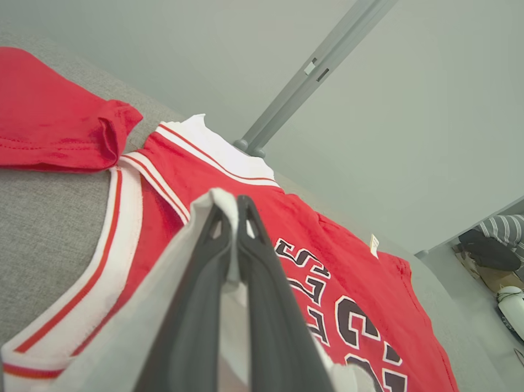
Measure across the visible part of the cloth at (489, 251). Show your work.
Physical size: about 24.9 cm
Edges: (482, 266), (495, 239)
Size in the image = sqrt((495 - 482)^2 + (266 - 239)^2) = 30 px
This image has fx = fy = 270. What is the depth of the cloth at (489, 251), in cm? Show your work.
Distance from the camera = focal length * physical size / size in the image = 270 * 24.9 / 30 = 224.1 cm
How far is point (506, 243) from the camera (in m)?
2.10
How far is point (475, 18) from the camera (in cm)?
49.0
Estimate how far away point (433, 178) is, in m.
0.79
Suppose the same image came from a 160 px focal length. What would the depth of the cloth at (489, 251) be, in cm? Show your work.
Distance from the camera = focal length * physical size / size in the image = 160 * 24.9 / 30 = 132.8 cm
